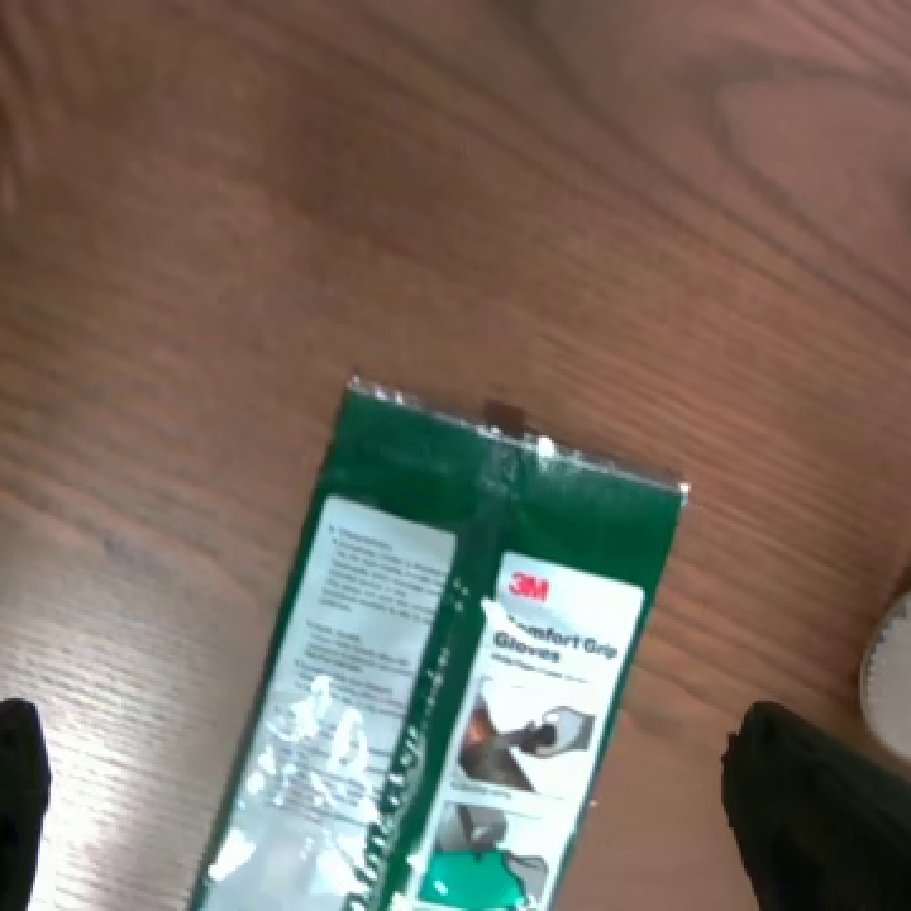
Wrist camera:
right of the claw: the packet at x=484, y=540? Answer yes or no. yes
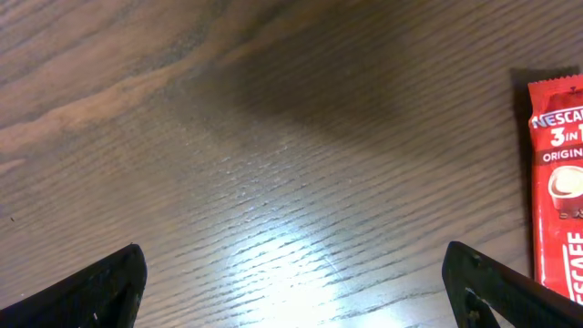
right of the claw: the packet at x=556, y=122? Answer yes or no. yes
